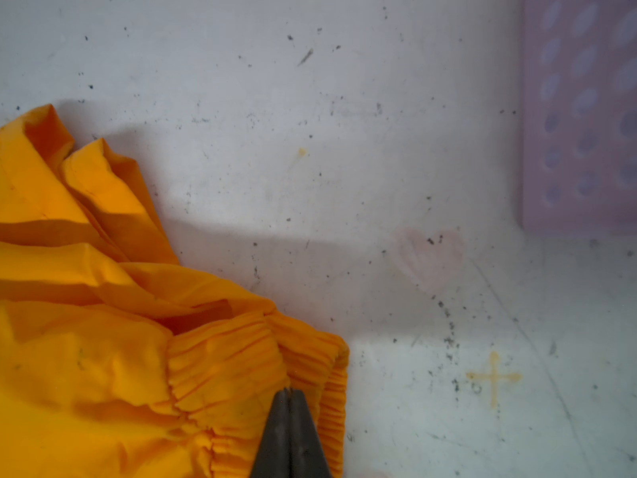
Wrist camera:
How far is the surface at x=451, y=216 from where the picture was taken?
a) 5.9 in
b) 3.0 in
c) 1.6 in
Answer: a) 5.9 in
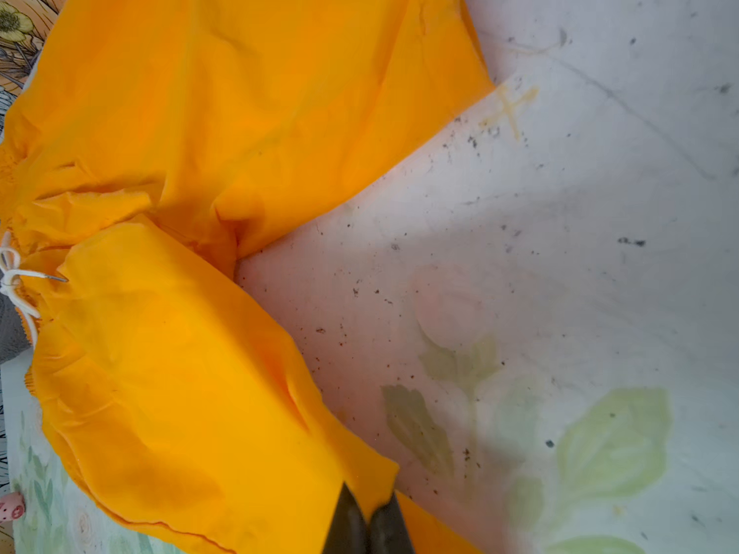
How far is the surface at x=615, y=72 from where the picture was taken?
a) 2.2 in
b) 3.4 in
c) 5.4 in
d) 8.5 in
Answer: c) 5.4 in
